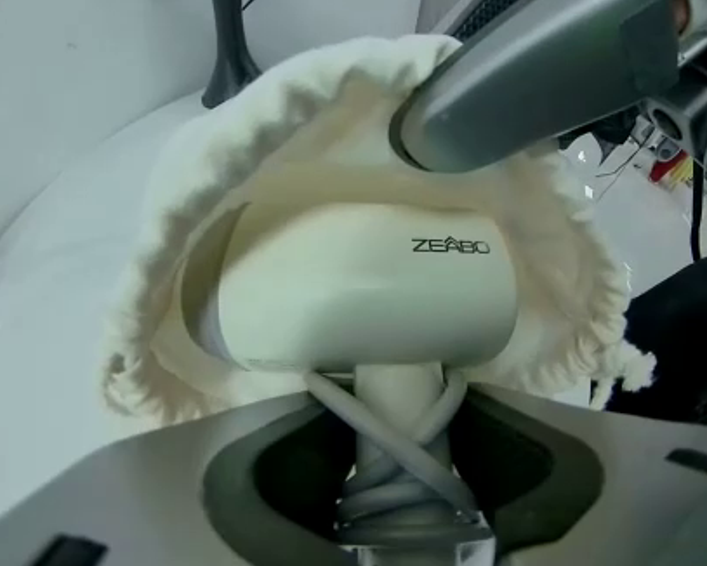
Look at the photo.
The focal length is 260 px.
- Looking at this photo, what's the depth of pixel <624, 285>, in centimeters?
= 6
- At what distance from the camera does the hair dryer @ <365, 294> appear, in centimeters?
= 8
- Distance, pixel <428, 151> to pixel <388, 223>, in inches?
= 1
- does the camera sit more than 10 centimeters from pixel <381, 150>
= no
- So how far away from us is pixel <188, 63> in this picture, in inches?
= 11
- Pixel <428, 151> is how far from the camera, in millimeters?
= 64
